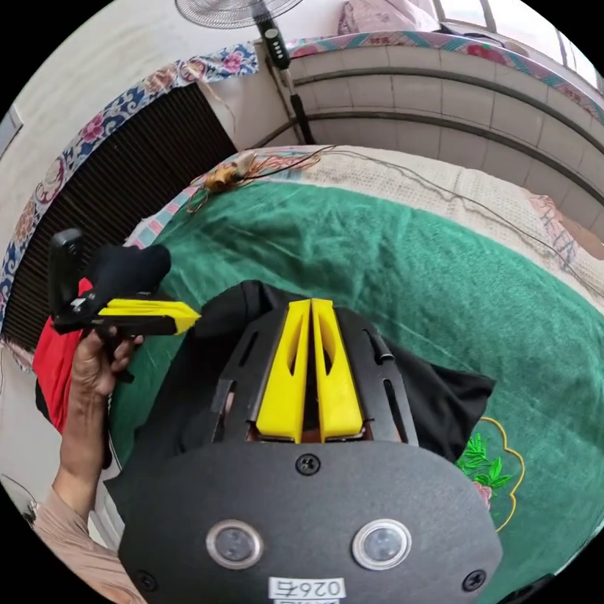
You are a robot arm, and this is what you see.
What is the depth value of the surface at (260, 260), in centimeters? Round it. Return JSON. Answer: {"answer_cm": 38}
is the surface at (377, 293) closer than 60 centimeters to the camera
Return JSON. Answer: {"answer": true}
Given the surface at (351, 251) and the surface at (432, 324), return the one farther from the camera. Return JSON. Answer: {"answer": "surface at (351, 251)"}
